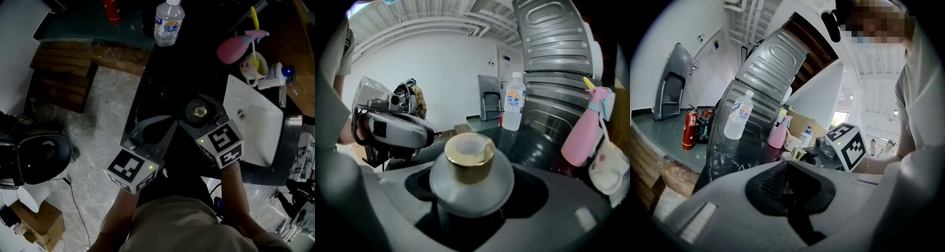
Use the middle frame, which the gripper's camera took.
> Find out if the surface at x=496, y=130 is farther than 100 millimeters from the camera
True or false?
True.
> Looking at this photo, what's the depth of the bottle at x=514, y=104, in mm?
Looking through the camera, the bottle at x=514, y=104 is about 217 millimeters away.
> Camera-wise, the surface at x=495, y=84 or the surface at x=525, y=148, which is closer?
The nearer to the camera, of the surface at x=495, y=84 and the surface at x=525, y=148, is the surface at x=525, y=148.
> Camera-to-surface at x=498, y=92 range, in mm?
The z-distance from the camera to the surface at x=498, y=92 is 1817 millimeters.
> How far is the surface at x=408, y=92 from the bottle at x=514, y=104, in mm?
Going straight from the surface at x=408, y=92 to the bottle at x=514, y=104 covers 992 millimeters.
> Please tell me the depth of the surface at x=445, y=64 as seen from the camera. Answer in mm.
The scene depth at the surface at x=445, y=64 is 1301 millimeters.
